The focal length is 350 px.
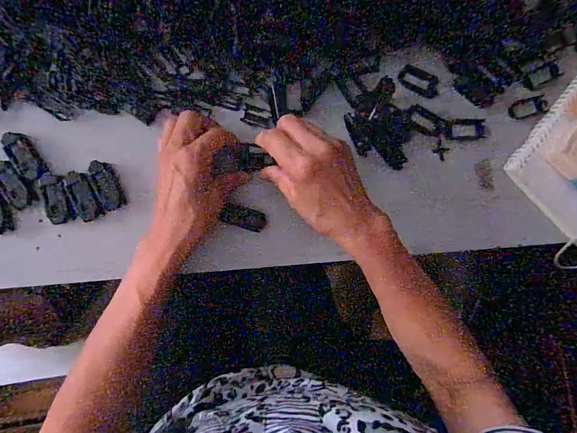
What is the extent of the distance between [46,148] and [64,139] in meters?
0.02

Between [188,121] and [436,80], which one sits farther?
[436,80]

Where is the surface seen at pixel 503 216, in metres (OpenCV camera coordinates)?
(0.259, 0.000, 0.426)

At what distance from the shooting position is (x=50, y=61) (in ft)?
1.10

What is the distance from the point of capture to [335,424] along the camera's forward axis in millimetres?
260

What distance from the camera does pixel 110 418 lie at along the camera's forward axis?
290 mm

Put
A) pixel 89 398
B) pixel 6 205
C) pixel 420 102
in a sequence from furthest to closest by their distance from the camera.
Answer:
pixel 420 102, pixel 6 205, pixel 89 398

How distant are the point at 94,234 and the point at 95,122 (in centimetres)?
11.3

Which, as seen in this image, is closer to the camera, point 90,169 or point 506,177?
point 90,169

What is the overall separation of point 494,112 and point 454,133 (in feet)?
0.19

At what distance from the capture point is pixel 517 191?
42.5 centimetres

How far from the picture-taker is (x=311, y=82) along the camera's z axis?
0.38 m

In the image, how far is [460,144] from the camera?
413 mm

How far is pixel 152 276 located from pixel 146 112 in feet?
0.56

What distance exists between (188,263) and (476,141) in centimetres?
35.3

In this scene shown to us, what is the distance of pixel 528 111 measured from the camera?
0.43 m

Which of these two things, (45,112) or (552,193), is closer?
(45,112)

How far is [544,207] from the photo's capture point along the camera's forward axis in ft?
1.40

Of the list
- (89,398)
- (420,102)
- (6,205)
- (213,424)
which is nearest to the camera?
(213,424)

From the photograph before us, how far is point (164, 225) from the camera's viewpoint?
31.2 centimetres

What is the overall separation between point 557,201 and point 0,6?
617 millimetres

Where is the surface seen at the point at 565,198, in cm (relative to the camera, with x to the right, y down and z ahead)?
(32.9, -2.1, 42.0)

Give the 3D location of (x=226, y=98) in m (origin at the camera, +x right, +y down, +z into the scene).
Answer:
(-0.067, -0.125, 0.371)
